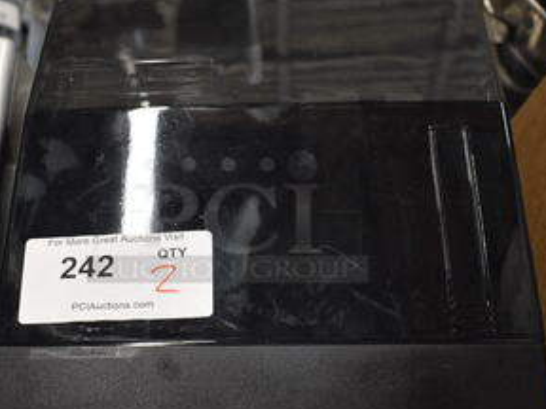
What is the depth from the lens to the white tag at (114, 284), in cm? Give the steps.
Edge pixels: (20, 281), (214, 274)
Actual size across the line of sight ≈ 10.3 cm
Size in the image = √((214 - 20)² + (281 - 274)²) = 194 px
Focal length ≈ 870 px
Depth = focal length × actual size / size in the image = 870 × 10.3 / 194 = 46.2 cm
